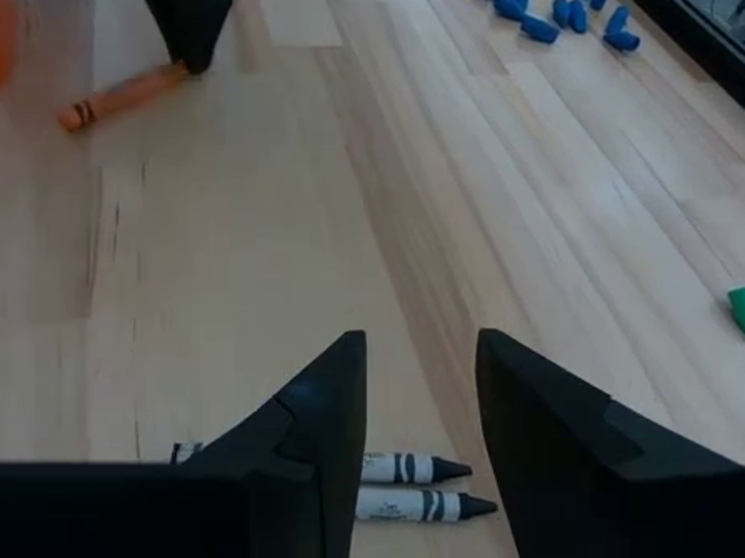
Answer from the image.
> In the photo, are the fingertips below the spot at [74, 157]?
Yes
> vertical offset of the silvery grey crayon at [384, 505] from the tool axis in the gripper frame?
Down by 69 millimeters
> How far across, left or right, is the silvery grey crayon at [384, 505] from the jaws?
Left by 6 millimeters
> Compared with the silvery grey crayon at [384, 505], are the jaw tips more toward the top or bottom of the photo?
Top
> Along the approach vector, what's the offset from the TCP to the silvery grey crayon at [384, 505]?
Roughly 29 millimeters
